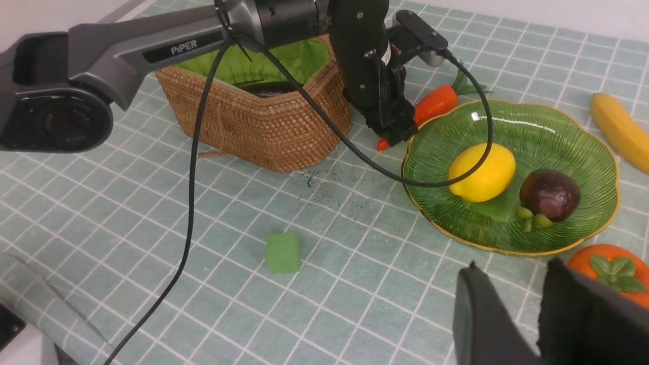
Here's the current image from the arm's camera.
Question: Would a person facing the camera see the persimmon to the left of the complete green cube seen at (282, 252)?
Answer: Yes.

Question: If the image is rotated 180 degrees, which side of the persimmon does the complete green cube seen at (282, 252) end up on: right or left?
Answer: Right.

